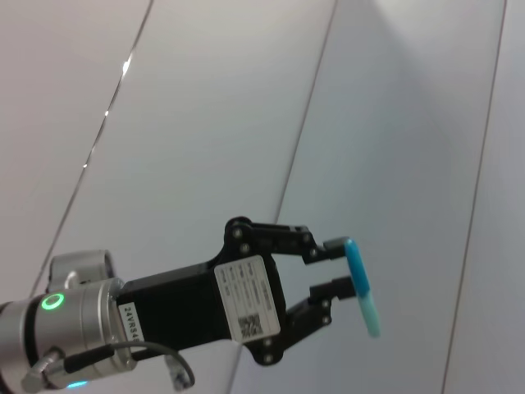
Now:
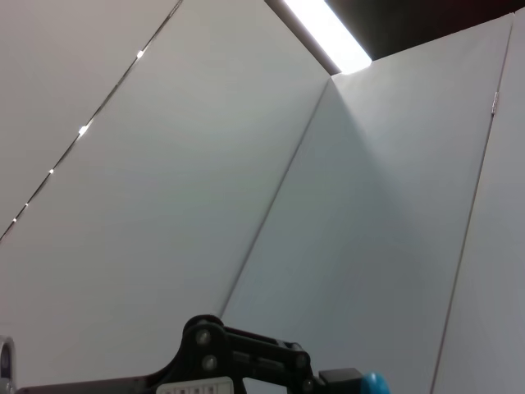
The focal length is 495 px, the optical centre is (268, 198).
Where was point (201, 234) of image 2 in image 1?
[247, 146]
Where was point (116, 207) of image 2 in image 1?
[168, 134]
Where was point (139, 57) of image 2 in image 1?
out of view
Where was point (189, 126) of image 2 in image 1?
[217, 46]
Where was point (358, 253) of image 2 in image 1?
[392, 140]
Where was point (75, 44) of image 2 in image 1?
out of view
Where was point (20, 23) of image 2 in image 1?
out of view
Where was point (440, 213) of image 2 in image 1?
[466, 89]
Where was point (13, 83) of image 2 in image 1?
[55, 36]
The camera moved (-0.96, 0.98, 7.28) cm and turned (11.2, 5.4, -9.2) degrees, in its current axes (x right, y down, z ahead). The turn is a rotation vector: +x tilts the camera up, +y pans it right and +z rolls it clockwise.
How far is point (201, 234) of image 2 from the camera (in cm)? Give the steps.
Match in image 1: (247, 146)
Lens distortion: small
Corrected for the turn = (247, 146) rotated by (-11.2, -5.4, 9.2) degrees = (201, 236)
Disparity in y = 236 − 234 = 2 px, too small to triangulate
Estimated depth ≈ 84.9 cm
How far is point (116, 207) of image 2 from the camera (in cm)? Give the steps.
Match in image 1: (168, 134)
Lens distortion: small
Corrected for the turn = (168, 134) rotated by (-11.2, -5.4, 9.2) degrees = (124, 211)
Disparity in x = 124 − 116 = 8 px, too small to triangulate
Estimated depth ≈ 76.4 cm
